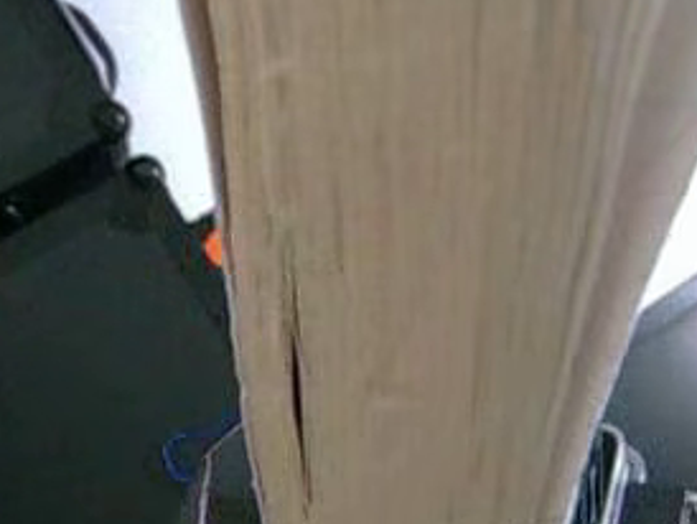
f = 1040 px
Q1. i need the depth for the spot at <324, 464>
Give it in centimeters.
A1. About 6 centimeters.

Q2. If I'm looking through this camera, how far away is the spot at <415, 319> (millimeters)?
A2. Approximately 56 millimeters.

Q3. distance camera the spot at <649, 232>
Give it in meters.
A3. 0.06 meters from the camera.

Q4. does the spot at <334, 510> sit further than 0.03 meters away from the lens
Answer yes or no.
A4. yes

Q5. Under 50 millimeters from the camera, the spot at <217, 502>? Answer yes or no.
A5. no

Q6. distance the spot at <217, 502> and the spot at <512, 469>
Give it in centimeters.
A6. approx 3 centimeters

